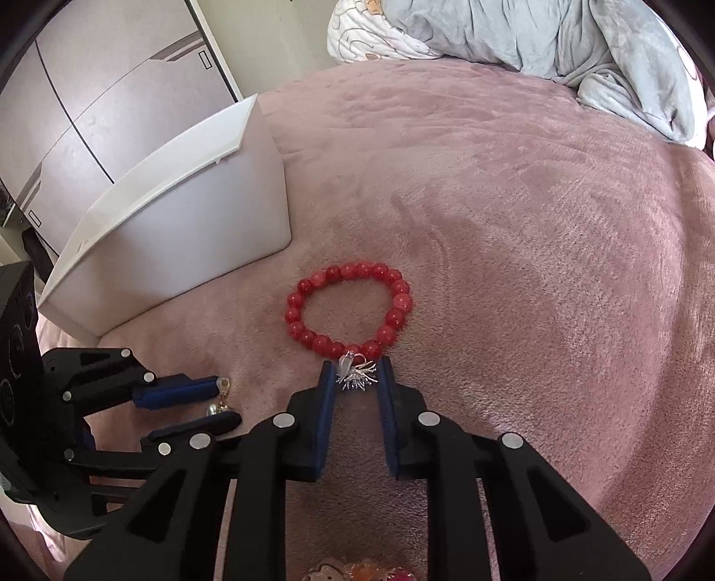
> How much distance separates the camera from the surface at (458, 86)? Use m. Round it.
Close to 0.37 meters.
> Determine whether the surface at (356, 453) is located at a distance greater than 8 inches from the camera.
No
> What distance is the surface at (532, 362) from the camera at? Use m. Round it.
The camera is 0.10 meters from the surface at (532, 362).
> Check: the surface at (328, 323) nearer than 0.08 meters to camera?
No
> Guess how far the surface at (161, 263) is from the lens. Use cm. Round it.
It's about 18 centimeters away.
